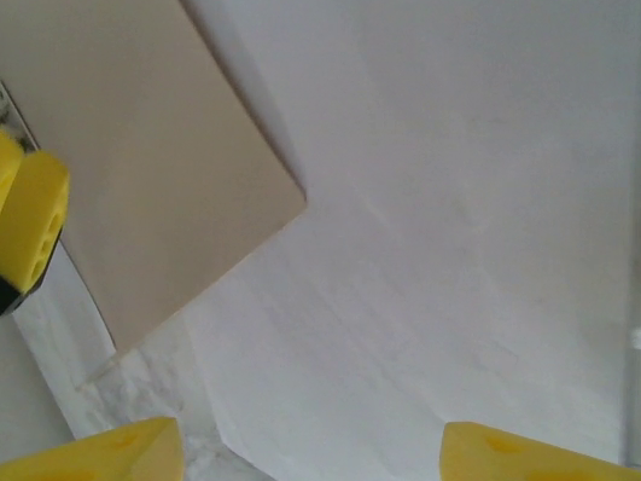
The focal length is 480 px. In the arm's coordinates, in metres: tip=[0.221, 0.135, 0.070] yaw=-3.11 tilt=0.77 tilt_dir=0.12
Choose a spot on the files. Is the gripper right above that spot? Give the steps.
Files: pixel (146, 146)
Spot straight below the gripper: (463, 318)
Offset right in the picture ≈ -0.159 m
Offset up in the picture ≈ 0.019 m
Picture right, in the arm's axes = (cos(yaw), sin(yaw)) = (cos(-3.11), sin(-3.11)) = (-1.000, -0.032)
Picture up, in the arm's axes = (-sin(yaw), cos(yaw)) = (0.032, -1.000)
Move = offset right * picture right + offset up * picture up = -0.159 * (-1.000, -0.032) + 0.019 * (0.032, -1.000) = (0.160, -0.014) m
New position = tip + move = (0.221, 0.135) + (0.160, -0.014) = (0.381, 0.121) m
Length of the move = sqrt(0.160^2 + (-0.014)^2) = 0.161 m
Lined up (within 0.02 m)? 0.161 >= 0.02, so no
